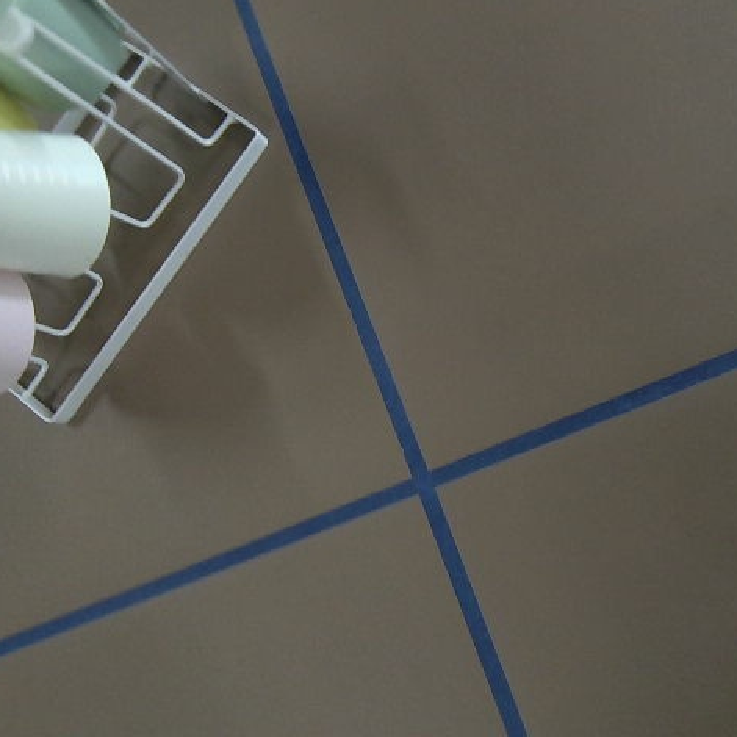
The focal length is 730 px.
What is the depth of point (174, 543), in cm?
43.9
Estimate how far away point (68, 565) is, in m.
0.45
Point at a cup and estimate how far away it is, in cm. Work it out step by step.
Pixel: (21, 197)
Edge pixels: (21, 132), (21, 271)
Size in the image = 271 − 132 = 139 px
Real size ≈ 6.7 cm
Distance = focal length × real size ÷ size in the image = 730 × 6.7 ÷ 139 = 35.2 cm
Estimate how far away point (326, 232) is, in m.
0.44
